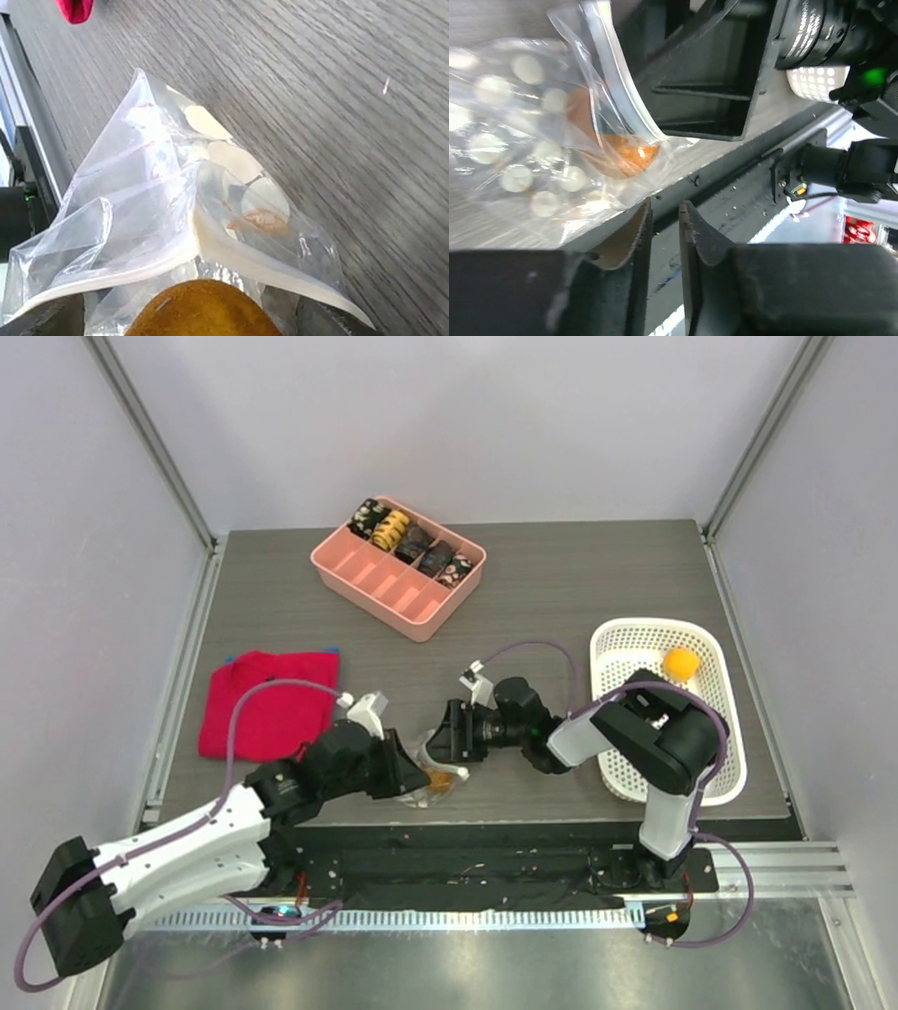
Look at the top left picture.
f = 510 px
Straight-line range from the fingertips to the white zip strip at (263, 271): 3.8 centimeters.
